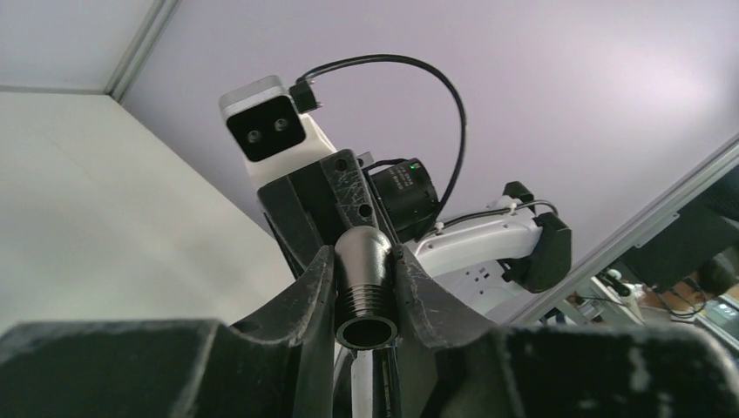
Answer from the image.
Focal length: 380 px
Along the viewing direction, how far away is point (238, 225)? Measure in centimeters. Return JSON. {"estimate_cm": 77.4}
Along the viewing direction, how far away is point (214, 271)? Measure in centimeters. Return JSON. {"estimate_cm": 62.8}
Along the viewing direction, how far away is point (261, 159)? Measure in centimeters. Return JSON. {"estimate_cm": 24.1}
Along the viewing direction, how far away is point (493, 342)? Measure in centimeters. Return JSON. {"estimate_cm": 3.8}
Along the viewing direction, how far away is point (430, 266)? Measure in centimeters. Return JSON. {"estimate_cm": 38.7}
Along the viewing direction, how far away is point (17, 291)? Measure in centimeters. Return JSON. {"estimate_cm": 39.9}
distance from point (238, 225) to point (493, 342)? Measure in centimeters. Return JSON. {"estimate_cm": 79.0}
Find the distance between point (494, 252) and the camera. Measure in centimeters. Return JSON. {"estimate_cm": 41.3}
